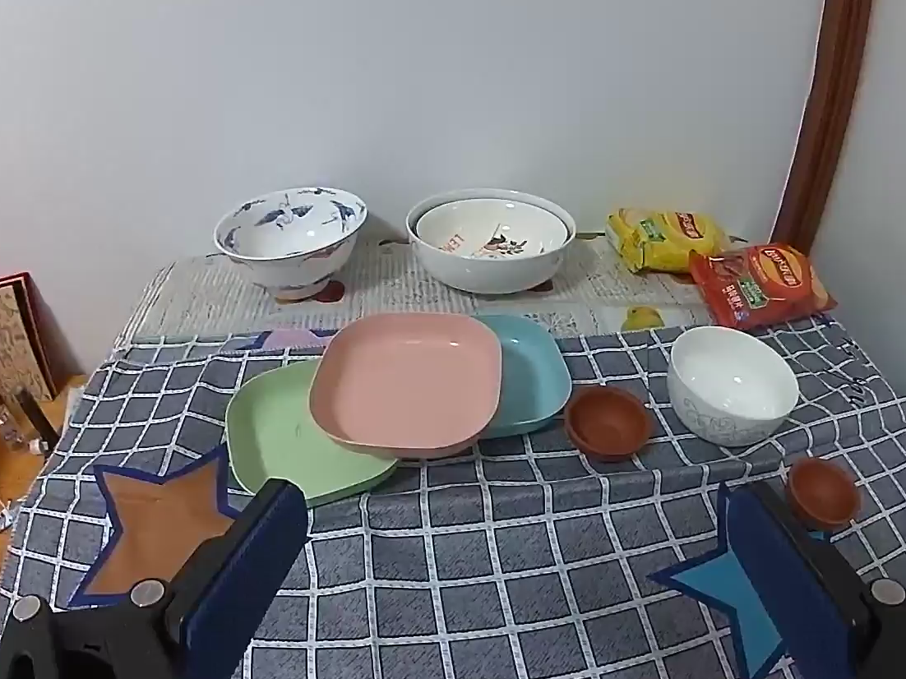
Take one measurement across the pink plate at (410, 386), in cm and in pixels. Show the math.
Actual size ≈ 14.5 cm
Edge pixels: (312, 385), (500, 385)
Size in the image = 500 − 312 = 188 px
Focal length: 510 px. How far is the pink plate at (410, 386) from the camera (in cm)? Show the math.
Distance from the camera = focal length × actual size ÷ size in the image = 510 × 14.5 ÷ 188 = 39.3 cm
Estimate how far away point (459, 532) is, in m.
0.329
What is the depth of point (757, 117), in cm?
67.4
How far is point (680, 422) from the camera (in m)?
0.439
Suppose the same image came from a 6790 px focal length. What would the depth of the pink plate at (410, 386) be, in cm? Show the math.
Distance from the camera = focal length × actual size ÷ size in the image = 6790 × 14.5 ÷ 188 = 523.7 cm
